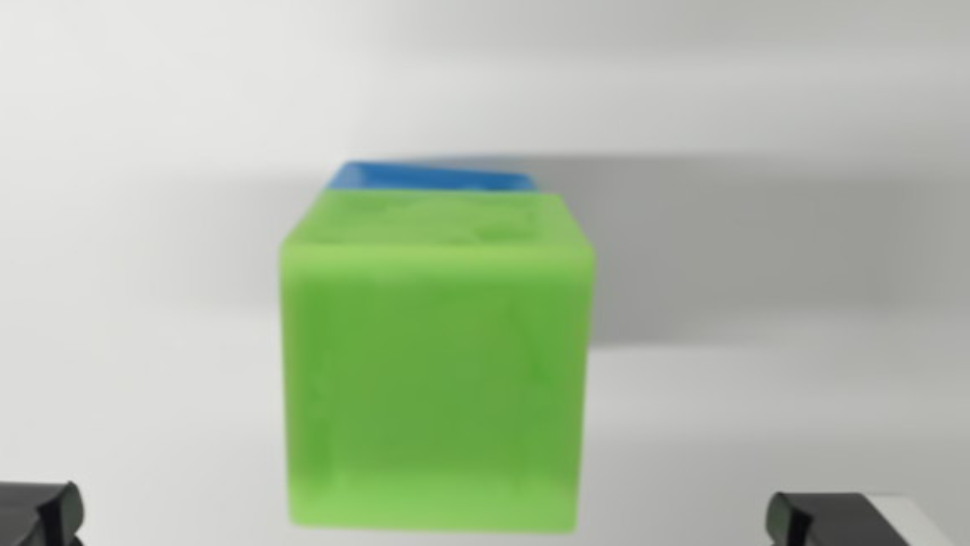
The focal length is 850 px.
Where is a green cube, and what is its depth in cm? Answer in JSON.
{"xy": [438, 306], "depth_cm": 14.3}
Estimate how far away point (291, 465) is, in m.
0.153
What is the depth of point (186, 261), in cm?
25.0
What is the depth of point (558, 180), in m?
0.243
